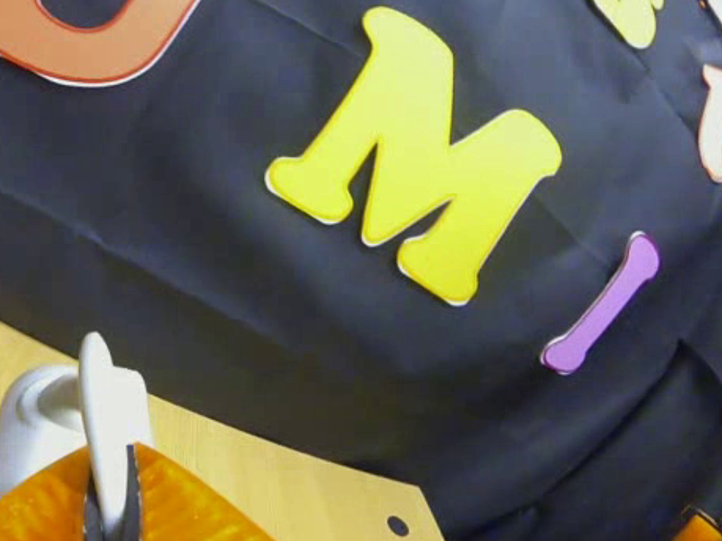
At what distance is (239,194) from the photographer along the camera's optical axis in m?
0.513

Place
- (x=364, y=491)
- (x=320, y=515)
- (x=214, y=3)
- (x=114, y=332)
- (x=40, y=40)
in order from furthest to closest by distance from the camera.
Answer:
(x=364, y=491)
(x=320, y=515)
(x=114, y=332)
(x=214, y=3)
(x=40, y=40)

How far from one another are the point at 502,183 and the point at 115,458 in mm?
619

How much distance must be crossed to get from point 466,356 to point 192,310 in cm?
41.7

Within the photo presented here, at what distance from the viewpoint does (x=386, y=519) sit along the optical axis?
725 millimetres

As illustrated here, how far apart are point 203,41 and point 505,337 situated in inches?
24.43

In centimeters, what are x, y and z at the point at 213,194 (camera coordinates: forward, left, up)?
(50.2, 15.4, 9.2)

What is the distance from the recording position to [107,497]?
95 mm

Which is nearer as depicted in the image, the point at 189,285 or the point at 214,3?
the point at 214,3

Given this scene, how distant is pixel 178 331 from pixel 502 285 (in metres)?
0.454

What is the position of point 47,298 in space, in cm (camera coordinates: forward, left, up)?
(47.5, 34.5, -4.1)

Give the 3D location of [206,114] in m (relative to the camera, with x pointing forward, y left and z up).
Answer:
(0.466, 0.148, 0.181)

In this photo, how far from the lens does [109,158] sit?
0.442m

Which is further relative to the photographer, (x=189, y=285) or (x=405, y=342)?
(x=405, y=342)

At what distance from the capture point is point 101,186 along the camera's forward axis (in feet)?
1.476

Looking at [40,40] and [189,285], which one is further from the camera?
[189,285]

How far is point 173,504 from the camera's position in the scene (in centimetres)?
10.0

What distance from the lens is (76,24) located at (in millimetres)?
374

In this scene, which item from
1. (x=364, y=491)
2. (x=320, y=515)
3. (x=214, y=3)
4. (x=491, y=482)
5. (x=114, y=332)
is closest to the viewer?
(x=214, y=3)

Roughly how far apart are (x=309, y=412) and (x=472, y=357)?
0.262 metres

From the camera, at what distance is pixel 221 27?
0.438 m

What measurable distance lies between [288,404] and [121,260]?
12.76 inches

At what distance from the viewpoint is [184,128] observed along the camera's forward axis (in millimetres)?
463
